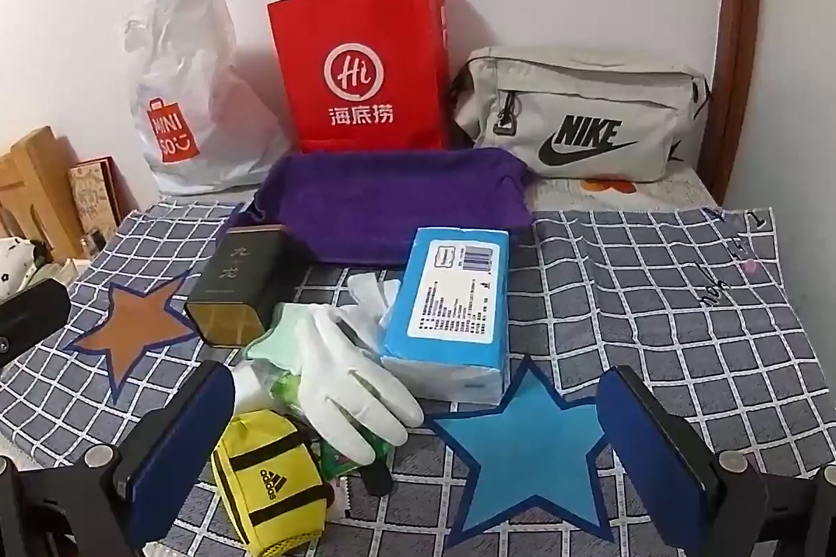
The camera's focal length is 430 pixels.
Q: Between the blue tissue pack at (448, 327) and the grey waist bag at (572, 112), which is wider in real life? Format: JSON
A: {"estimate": "grey waist bag"}
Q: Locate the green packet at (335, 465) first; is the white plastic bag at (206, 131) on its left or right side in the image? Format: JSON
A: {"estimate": "left"}
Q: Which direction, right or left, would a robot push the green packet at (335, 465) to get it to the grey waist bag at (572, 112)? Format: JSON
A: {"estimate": "right"}
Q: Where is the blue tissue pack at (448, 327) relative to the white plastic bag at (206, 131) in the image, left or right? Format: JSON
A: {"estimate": "right"}
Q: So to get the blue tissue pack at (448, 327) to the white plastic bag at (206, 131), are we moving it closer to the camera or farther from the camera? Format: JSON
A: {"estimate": "farther"}
